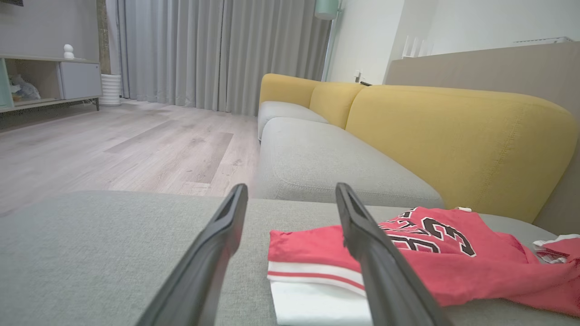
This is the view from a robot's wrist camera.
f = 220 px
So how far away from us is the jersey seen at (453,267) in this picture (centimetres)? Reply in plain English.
The camera is separated from the jersey seen at (453,267) by 22.7cm.
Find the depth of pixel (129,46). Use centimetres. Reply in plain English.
The distance between the lens and pixel (129,46) is 297.4cm.
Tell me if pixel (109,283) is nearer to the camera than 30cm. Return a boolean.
true
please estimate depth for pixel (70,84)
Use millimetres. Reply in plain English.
From where the picture was taken, pixel (70,84) is about 1855mm away.
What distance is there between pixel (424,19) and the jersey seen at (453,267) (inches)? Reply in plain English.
The segment joining pixel (424,19) and the jersey seen at (453,267) has a length of 83.1in.
